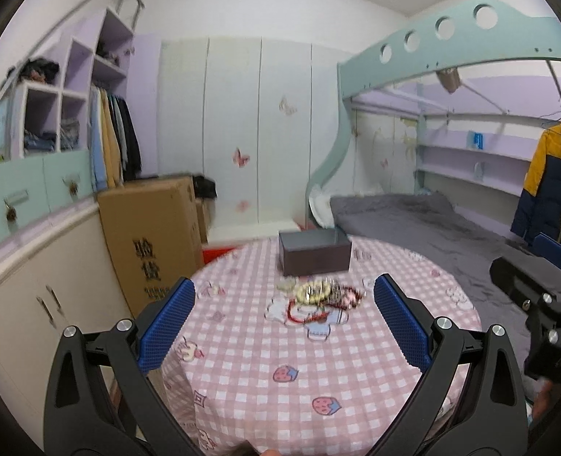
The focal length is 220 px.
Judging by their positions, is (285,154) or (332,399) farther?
(285,154)

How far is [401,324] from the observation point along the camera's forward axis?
7.9 centimetres

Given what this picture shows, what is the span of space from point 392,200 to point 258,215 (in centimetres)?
100.1

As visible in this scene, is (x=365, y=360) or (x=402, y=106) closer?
(x=365, y=360)

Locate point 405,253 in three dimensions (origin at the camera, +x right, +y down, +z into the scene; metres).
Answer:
(0.322, 0.069, 0.519)

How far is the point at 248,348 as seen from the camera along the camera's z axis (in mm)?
275

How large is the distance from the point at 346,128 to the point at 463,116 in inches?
41.51

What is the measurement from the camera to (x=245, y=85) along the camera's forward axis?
1.35m

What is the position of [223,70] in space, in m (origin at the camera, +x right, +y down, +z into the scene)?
(-0.411, -1.105, 1.273)

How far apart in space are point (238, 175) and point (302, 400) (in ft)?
4.99

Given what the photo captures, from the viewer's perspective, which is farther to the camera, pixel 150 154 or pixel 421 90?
pixel 421 90

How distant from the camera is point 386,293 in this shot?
95mm

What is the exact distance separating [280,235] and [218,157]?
1.20m

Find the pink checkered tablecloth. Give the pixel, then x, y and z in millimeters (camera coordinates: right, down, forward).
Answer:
(283,390), at (3, 189, 212)

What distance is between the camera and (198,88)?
1283mm

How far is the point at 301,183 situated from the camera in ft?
5.53

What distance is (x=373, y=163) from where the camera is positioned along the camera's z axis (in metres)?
1.74

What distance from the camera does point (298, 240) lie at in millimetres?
516
